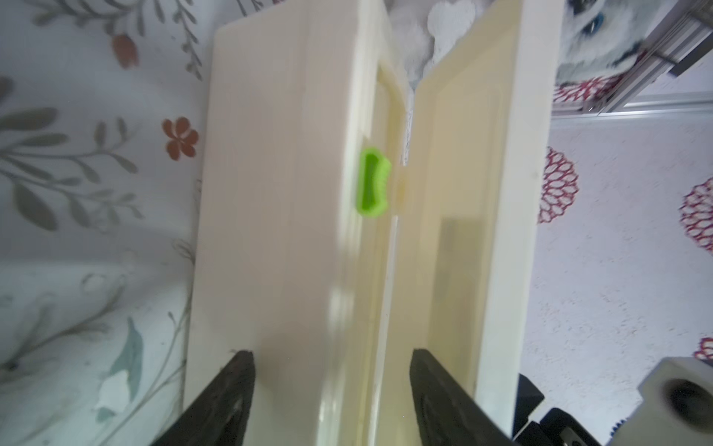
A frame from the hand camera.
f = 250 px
- distance from camera to pixel 113,373? Tell me briefly.
- 9.4 cm or so.
- distance from camera to pixel 254,222? Tell me briefly.
- 10.3 cm or so.
- distance from camera to pixel 95,20? Tell me briefly.
- 8.1 cm or so.
- distance from camera to pixel 458,397? Tell me briefly.
- 6.8 cm or so.
- distance from camera to pixel 630,83? Tell me briefly.
- 50.7 cm or so.
